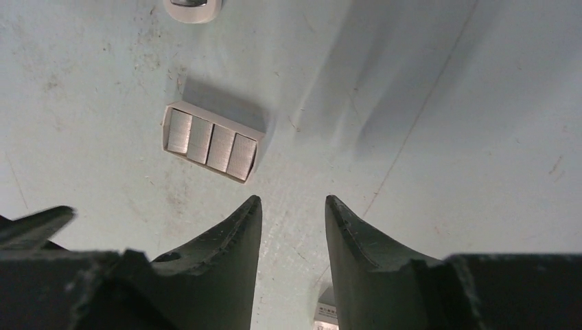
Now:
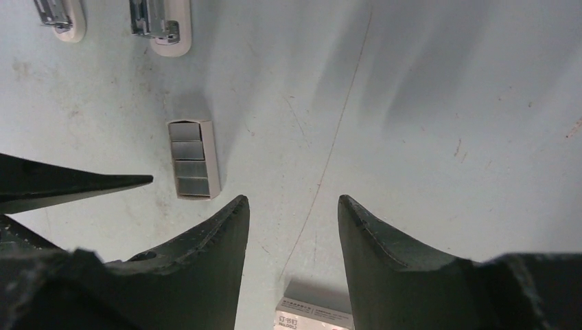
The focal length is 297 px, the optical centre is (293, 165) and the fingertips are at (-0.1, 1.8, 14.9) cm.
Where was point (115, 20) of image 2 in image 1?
out of view
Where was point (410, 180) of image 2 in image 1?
[488, 196]
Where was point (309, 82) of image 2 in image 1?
[385, 74]
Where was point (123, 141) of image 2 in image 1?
[123, 125]
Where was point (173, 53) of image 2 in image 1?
[194, 18]
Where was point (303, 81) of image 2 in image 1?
[376, 72]
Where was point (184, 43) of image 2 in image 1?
[212, 6]
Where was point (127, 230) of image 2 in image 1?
[132, 226]
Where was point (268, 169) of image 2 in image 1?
[314, 171]
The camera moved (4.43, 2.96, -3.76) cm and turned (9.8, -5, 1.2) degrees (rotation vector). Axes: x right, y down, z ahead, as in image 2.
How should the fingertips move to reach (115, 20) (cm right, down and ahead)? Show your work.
Same point in image 1: out of view, so can't triangulate
Estimated depth ≈ 21.5 cm
Right of the camera ≈ -13.1 cm
Down from the camera ≈ -10.6 cm
From the fingertips = (right, down, depth) − fingertips = (-13.1, -10.6, 21.5) − (-0.1, 1.8, 14.9) = (-13.0, -12.4, 6.6) cm
Would the fingertips close on that exact spot? no
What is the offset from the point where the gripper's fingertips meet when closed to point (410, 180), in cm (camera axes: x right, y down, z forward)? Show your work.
Same point in image 1: (488, 196)
Lens distortion: small
With the camera's turn undone = (488, 196) rotated by (-9.8, 5, -1.2) degrees = (536, 248)
Parallax in x = 536 − 410 = 126 px
Pixels from centre = 536 − 293 = 243 px
Depth = (focal length × move right − pixels from centre × move ahead) / parallax = (297 × 4.43 − 243 × (-3.76)) / 126 = (1315.71 − (-913.68)) / 126 = 2229.39 / 126 = 17.7 cm
Right of the camera = (x − centre x) × depth / focal length = (410 − 293) × 17.7 / 297 = 7.0 cm
Down from the camera = (y − centre y) × depth / focal length = (180 − 165) × 17.7 / 297 = 0.9 cm
From the fingertips = (right, down, depth) − fingertips = (7.0, 0.9, 17.7) − (-0.1, 1.8, 14.9) = (7.1, -0.9, 2.8) cm
Would the fingertips close on that exact spot? no
